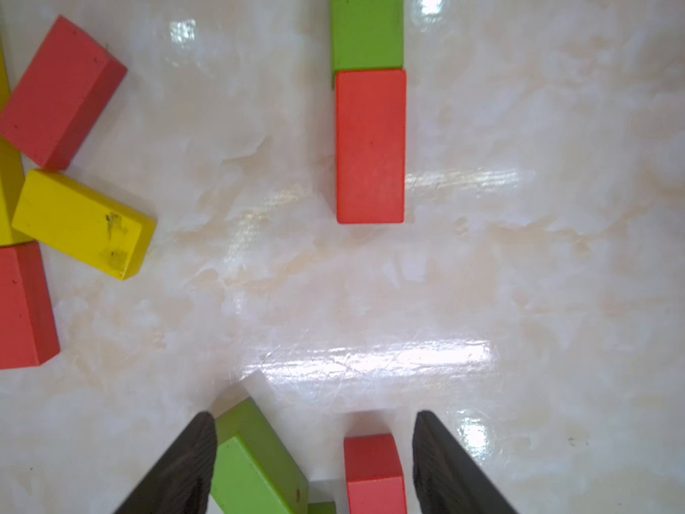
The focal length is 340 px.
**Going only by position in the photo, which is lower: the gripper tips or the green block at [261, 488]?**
The green block at [261, 488] is lower in the photo.

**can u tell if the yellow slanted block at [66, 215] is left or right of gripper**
Pretty sure it's left.

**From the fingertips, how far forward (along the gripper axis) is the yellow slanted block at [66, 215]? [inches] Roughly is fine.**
About 4 in along the axis.

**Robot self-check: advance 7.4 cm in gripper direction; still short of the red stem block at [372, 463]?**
no

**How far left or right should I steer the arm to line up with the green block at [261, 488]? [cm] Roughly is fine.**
That's 3 cm to the left.

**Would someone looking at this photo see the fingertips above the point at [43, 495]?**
Yes.

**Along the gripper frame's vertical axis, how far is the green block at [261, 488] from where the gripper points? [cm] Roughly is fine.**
The up/down move of the end effector in its own frame that lines it up with the green block at [261, 488] is 9 cm down.

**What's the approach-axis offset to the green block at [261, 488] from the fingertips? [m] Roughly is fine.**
About 0.03 m.

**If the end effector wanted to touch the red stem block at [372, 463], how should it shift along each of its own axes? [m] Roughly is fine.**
Move 0.03 m to the right, 0.09 m down and 0.04 m forward.

